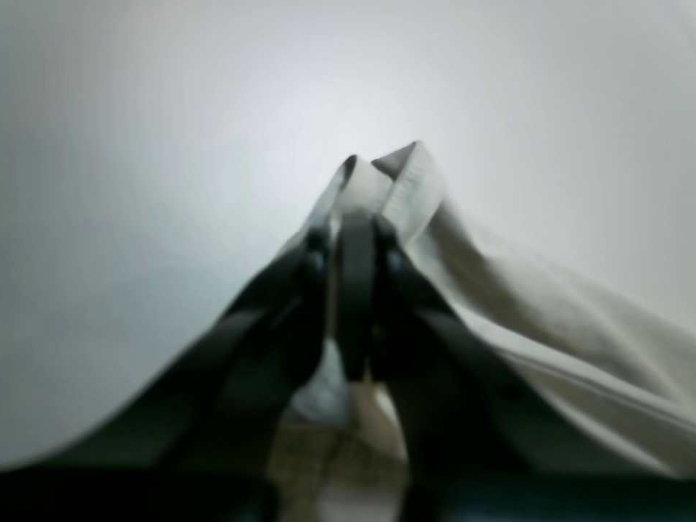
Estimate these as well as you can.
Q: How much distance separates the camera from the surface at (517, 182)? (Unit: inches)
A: About 7.6 in
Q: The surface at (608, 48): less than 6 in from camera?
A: No
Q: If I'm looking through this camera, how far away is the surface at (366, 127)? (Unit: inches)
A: About 7.1 in
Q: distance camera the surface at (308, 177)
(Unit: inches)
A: About 6.7 in
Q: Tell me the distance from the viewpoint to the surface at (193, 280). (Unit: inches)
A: About 6.0 in
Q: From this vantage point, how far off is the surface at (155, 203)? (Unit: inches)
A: About 6.1 in
